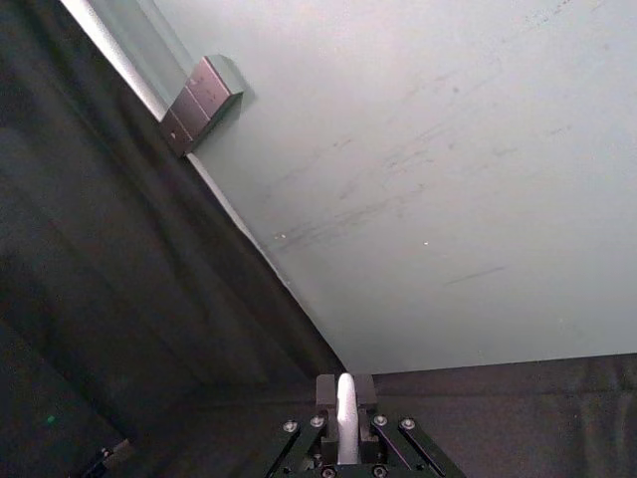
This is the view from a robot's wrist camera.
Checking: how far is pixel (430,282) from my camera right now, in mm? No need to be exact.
Approximately 776 mm.
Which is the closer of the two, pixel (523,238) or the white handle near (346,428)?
The closer one is the white handle near (346,428).
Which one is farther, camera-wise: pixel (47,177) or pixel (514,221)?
Pixel (47,177).
